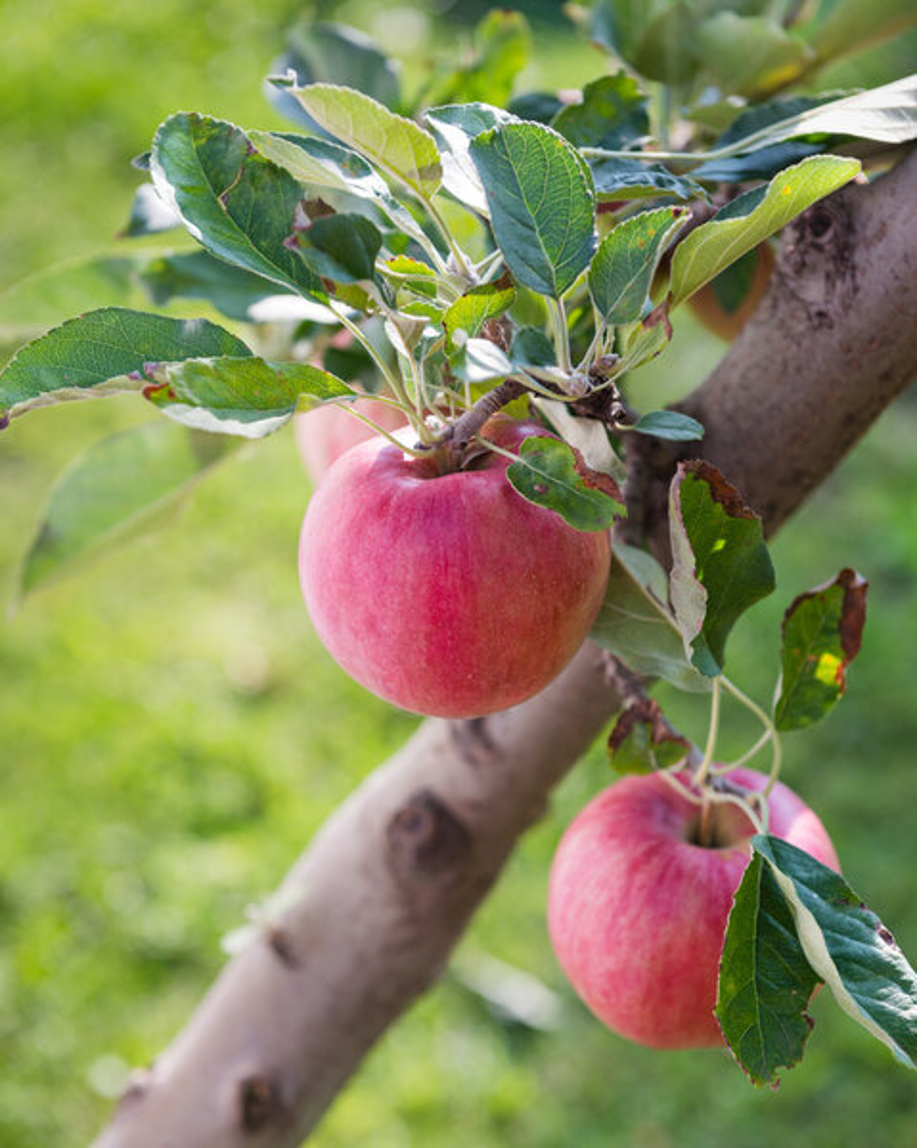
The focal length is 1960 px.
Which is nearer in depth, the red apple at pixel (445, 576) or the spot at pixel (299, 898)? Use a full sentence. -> In this photo, of the red apple at pixel (445, 576) and the spot at pixel (299, 898), the one closer to the camera is the red apple at pixel (445, 576).
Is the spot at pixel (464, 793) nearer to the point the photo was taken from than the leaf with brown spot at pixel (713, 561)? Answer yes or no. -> no
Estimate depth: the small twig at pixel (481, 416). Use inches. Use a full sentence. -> Relative to the camera, the small twig at pixel (481, 416) sits at a depth of 19.5 in.
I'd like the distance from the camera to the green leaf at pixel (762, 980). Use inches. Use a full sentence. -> The scene depth at the green leaf at pixel (762, 980) is 19.3 in.
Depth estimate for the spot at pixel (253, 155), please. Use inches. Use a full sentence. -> Measured from the camera, the spot at pixel (253, 155) is 19.1 in away.
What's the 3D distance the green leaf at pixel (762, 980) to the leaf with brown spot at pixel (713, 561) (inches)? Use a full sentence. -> Measured point to point, the green leaf at pixel (762, 980) and the leaf with brown spot at pixel (713, 561) are 4.2 in apart.
